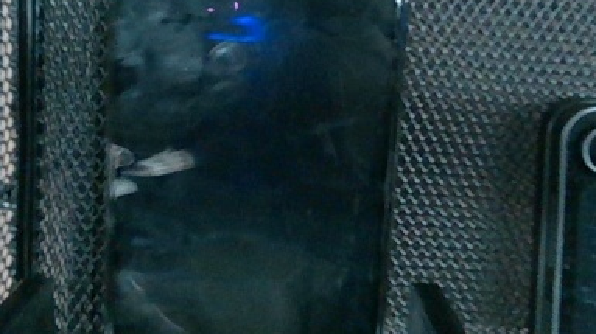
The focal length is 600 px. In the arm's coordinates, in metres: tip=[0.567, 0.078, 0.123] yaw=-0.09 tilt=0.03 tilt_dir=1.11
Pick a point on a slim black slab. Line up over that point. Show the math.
Slim black slab: pixel (249, 216)
Going straight down, the gripper lands at: (236, 297)
Offset right in the picture ~ 0.005 m
Offset up in the picture ~ 0.025 m
Picture right, in the arm's axes = (cos(yaw), sin(yaw)) = (cos(-0.09), sin(-0.09)) = (0.996, -0.090)
Picture up, in the arm's axes = (-sin(yaw), cos(yaw)) = (0.090, 0.996)
Move = offset right * picture right + offset up * picture up = 0.005 * (0.996, -0.090) + 0.025 * (0.090, 0.996) = (0.007, 0.024) m
Goal = tip + move = (0.567, 0.078) + (0.007, 0.024) = (0.574, 0.102) m
Length of the move = sqrt(0.007**2 + 0.024**2) = 0.025 m
Lined up to begin with (within 0.02 m)? 0.025 >= 0.02, so no
